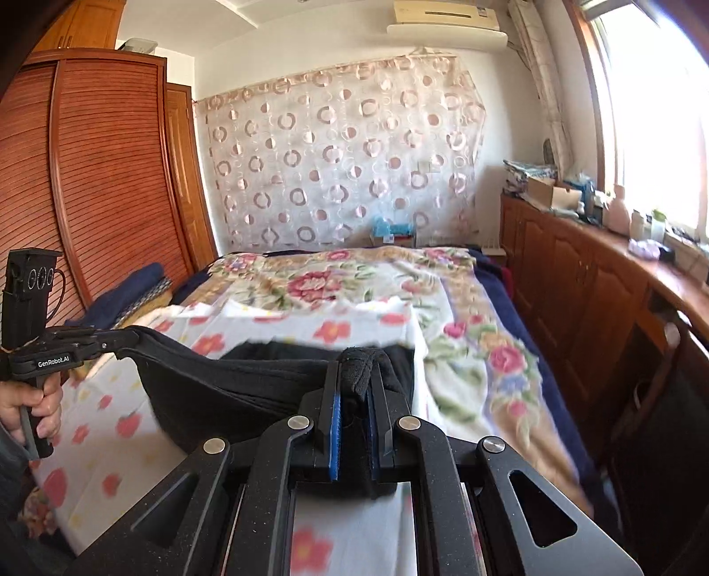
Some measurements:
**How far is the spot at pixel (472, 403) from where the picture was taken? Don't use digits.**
fifty-two centimetres

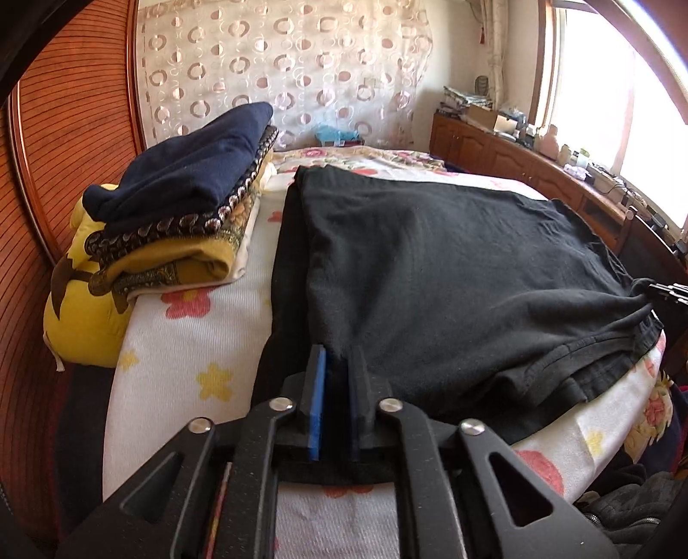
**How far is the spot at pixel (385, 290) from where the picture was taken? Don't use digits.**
seventeen centimetres

